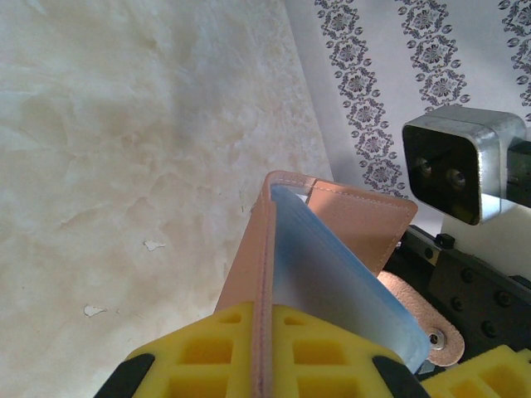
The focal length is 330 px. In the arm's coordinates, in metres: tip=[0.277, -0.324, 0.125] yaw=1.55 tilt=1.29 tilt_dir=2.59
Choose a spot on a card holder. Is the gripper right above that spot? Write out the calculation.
Card holder: pixel (358, 217)
Going straight down, the gripper lands at: (47, 340)
Gap right in the picture ≈ 0.068 m
Gap up in the picture ≈ 0.059 m
Picture right, in the arm's axes = (cos(yaw), sin(yaw)) = (cos(1.55), sin(1.55)) = (0.021, 1.000)
Picture up, in the arm's axes = (-sin(yaw), cos(yaw)) = (-1.000, 0.021)
Move = gap right × picture right + gap up × picture up = 0.068 × (0.021, 1.000) + 0.059 × (-1.000, 0.021) = (-0.058, 0.069) m
Goal = tip + move = (0.277, -0.324) + (-0.058, 0.069) = (0.219, -0.255) m
Length of the move = √((-0.058)² + 0.069²) = 0.090 m
Lined up (within 0.02 m)? 0.090 ≥ 0.02, so no
